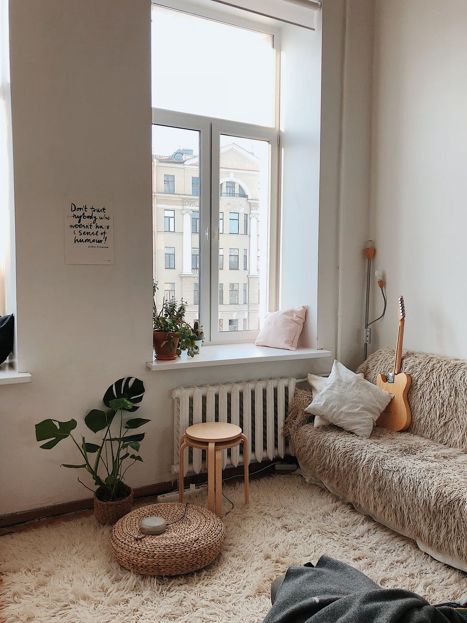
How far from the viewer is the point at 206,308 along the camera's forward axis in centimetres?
315

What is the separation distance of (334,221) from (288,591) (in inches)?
93.7

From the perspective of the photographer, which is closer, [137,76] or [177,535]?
[177,535]

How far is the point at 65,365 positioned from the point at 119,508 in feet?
2.38

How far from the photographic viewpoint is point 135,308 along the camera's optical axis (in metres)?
2.58

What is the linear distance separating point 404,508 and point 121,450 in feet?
4.61

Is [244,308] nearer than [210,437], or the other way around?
[210,437]

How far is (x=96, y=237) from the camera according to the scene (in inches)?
96.4

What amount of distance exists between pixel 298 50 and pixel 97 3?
136 cm

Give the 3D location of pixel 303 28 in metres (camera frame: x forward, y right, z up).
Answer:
(3.15, 0.45, 1.80)

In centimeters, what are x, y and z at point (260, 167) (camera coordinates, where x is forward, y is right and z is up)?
(338, 19, 99)

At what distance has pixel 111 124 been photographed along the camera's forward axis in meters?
2.46

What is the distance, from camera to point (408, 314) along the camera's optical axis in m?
3.00

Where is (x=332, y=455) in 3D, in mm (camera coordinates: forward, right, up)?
(2506, 503, -732)

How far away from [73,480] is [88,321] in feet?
2.62

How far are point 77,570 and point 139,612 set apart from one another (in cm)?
38

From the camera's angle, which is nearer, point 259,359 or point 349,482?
point 349,482

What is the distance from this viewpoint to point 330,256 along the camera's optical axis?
3150 millimetres

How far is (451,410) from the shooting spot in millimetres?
2500

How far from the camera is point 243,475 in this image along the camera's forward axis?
294cm

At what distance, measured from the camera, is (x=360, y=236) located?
323cm

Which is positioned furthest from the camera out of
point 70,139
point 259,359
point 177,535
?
point 259,359

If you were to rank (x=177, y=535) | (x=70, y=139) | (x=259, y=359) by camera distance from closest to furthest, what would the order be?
(x=177, y=535), (x=70, y=139), (x=259, y=359)
